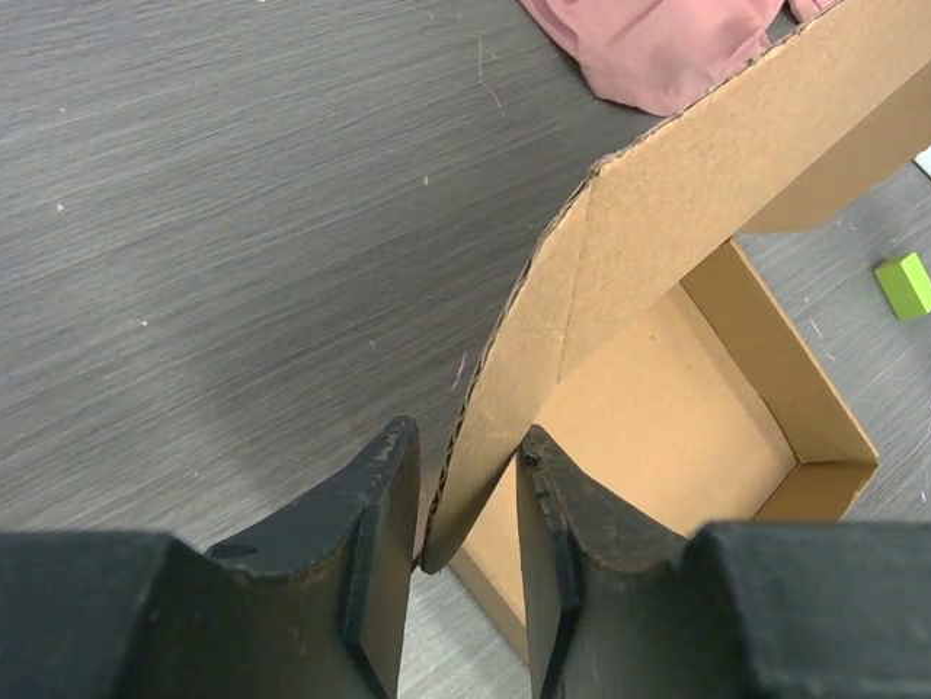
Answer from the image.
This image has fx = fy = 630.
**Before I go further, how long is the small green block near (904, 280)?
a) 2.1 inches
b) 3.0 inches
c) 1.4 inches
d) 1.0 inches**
a

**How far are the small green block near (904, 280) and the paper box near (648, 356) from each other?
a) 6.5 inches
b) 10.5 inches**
b

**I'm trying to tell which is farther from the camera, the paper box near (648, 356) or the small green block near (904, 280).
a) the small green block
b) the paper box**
a

